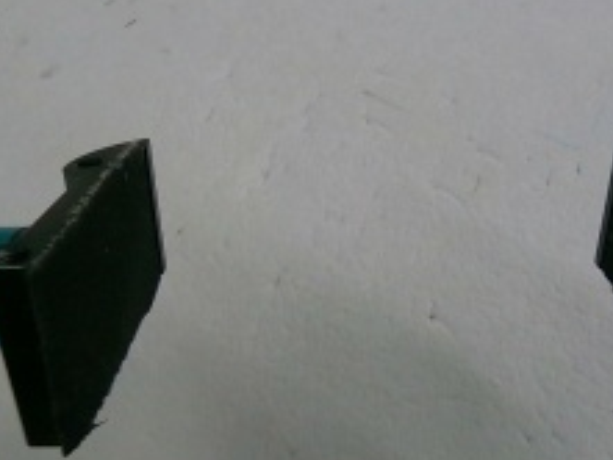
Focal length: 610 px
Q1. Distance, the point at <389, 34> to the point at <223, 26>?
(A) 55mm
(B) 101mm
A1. A

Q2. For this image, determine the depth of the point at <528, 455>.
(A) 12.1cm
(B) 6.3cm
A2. A

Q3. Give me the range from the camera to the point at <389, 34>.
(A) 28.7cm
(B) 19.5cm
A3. B

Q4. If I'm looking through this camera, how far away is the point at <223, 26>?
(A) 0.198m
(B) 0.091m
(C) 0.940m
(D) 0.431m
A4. A

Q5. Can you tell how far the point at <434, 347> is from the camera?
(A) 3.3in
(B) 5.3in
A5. B

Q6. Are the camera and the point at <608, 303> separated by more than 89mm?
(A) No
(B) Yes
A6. B

